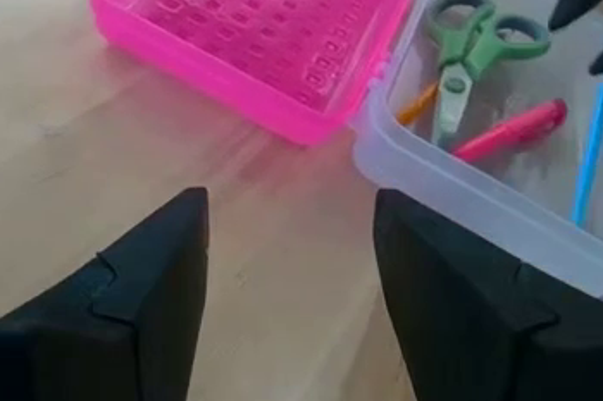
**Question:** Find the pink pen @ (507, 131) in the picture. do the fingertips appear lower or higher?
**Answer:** lower

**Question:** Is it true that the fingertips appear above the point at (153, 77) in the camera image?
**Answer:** no

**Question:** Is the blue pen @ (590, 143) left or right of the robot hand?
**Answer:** right

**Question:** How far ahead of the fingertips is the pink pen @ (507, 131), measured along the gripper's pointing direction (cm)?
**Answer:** around 17.1 centimeters

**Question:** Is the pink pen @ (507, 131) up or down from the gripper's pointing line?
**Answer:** down

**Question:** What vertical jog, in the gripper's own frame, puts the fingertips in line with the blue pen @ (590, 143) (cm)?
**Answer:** 6.1 centimeters down

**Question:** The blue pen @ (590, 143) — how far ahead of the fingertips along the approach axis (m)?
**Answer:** around 0.191 meters

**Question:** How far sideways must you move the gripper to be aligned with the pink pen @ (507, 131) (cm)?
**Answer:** 12.2 centimeters right

